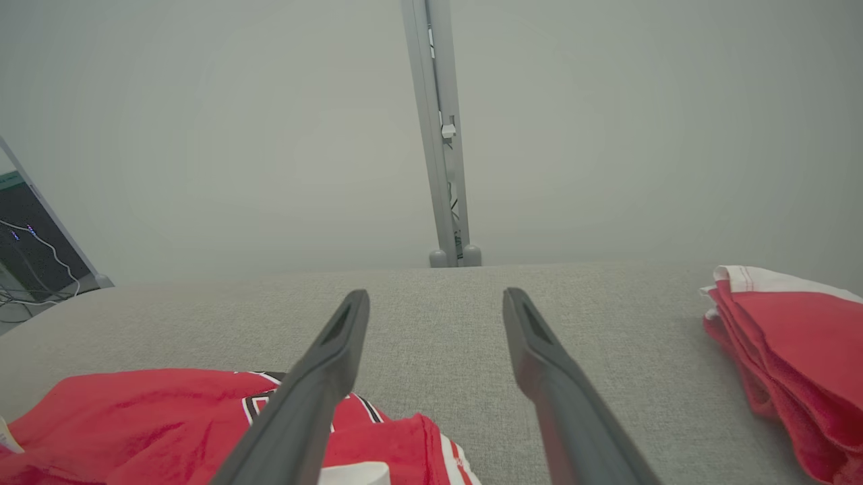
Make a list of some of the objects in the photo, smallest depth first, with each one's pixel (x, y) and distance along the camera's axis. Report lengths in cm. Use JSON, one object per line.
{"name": "red jersey", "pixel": [166, 426], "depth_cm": 21.4}
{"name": "grey metal post", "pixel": [445, 83], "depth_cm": 56.6}
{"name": "grey metal post", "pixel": [433, 149], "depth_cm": 62.4}

